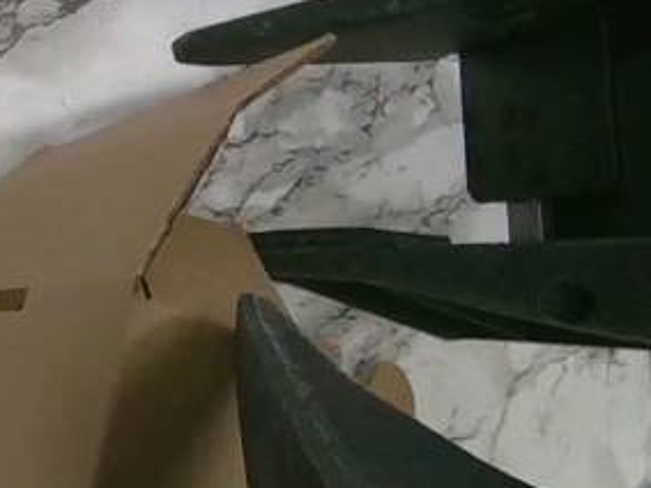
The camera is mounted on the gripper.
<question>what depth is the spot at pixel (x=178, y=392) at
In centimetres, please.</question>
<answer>Roughly 16.1 cm from the viewpoint.</answer>
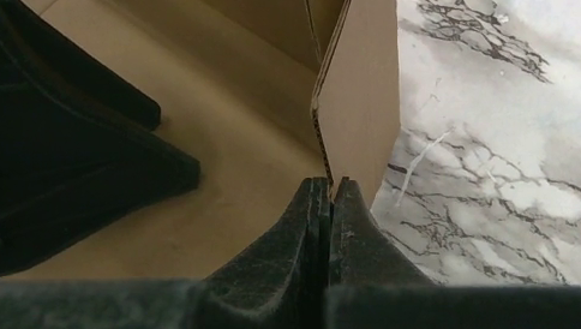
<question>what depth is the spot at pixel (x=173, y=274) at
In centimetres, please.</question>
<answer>Roughly 21.8 cm from the viewpoint.</answer>
